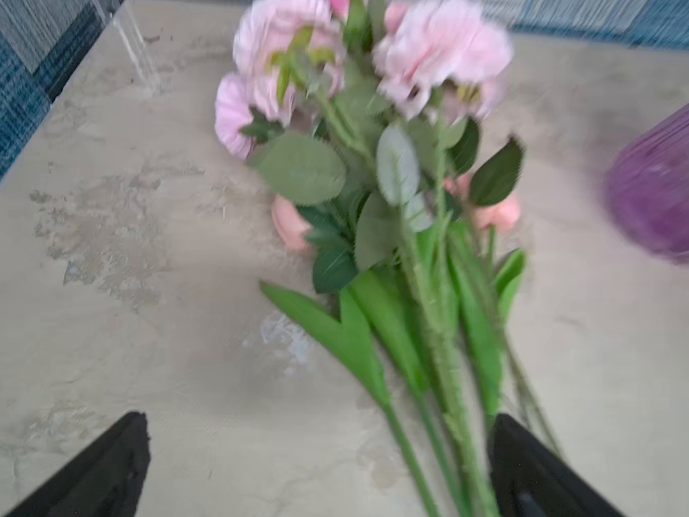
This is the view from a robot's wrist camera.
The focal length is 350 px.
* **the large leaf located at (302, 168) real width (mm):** 45
